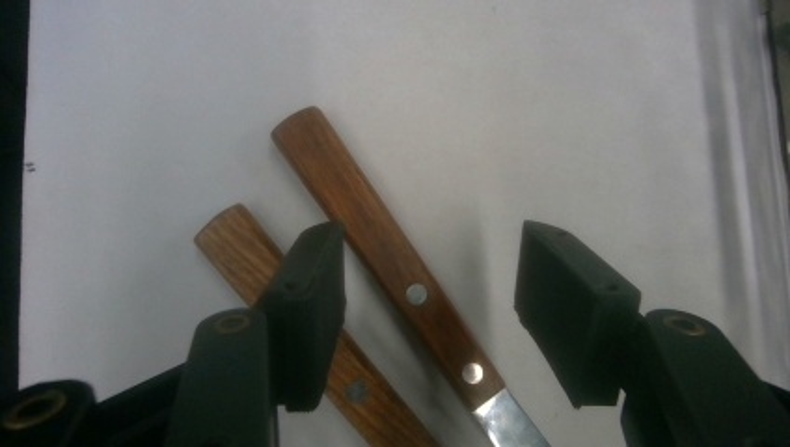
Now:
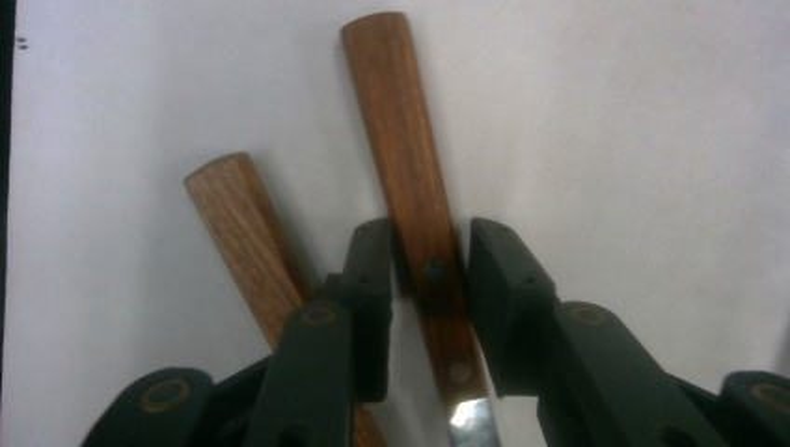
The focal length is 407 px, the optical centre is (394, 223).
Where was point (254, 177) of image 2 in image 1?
[253, 221]
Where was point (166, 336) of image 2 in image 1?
hidden
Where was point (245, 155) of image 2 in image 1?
[241, 206]
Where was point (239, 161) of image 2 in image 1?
[238, 210]
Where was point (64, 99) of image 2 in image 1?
[72, 202]
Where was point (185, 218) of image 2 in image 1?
[197, 277]
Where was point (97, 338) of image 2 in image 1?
hidden
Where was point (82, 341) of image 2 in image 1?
hidden
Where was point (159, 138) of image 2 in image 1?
[162, 214]
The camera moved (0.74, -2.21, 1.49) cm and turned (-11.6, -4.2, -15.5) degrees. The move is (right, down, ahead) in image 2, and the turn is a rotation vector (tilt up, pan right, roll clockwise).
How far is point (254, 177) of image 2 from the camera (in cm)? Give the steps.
Same point in image 1: (253, 221)
Lens distortion: small
With the camera's turn undone = (253, 221) rotated by (11.6, 4.2, 15.5) degrees = (298, 105)
Disparity in y = 105 - 177 = -72 px
Pixels from centre = 105 - 223 = -118 px
Depth = (focal length * move down - pixels from centre * move ahead) / disparity = (407 * (-2.21) - (-118) * 1.49) / (-72) = (-899.47 - (-175.82)) / (-72) = -723.65 / (-72) = 10.1 cm
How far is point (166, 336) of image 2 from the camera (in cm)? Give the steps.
Same point in image 1: hidden, so can't triangulate
Depth ~ 11.3 cm
